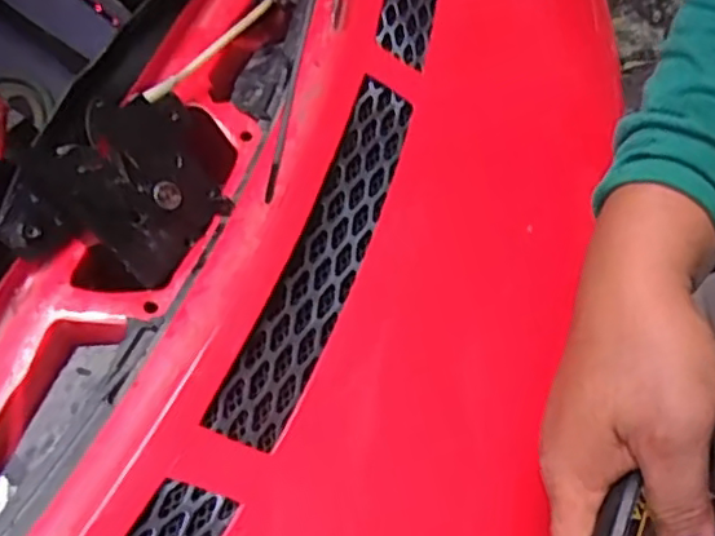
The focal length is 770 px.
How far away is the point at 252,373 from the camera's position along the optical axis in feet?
1.329

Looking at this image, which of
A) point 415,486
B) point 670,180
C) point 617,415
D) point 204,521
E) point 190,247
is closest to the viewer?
point 617,415

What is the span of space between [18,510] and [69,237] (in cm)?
14.8

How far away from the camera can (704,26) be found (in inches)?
14.55

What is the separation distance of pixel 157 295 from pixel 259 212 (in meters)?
0.075

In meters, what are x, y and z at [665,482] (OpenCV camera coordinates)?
(0.124, 0.086, 0.299)

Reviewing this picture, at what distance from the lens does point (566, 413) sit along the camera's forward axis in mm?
324

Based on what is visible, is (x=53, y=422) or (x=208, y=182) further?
(x=208, y=182)

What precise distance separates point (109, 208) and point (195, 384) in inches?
4.53

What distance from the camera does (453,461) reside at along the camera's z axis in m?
1.498

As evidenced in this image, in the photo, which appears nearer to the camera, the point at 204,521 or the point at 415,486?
the point at 204,521

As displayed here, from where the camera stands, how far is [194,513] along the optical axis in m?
0.377

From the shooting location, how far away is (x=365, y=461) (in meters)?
1.537

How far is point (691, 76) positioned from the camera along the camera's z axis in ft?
1.183

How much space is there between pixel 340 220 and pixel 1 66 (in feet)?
1.719

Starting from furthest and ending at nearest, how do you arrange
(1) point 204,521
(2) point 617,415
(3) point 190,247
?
1. (3) point 190,247
2. (1) point 204,521
3. (2) point 617,415

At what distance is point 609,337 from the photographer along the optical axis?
0.319 metres

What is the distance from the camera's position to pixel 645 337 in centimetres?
30.7

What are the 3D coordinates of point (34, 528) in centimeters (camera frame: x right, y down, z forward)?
(-15.3, 12.6, 38.1)

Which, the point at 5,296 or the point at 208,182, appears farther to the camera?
the point at 208,182

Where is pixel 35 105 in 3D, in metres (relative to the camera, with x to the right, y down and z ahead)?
(-0.325, -0.165, 0.827)

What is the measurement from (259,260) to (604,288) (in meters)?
0.195

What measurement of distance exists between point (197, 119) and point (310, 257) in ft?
0.439
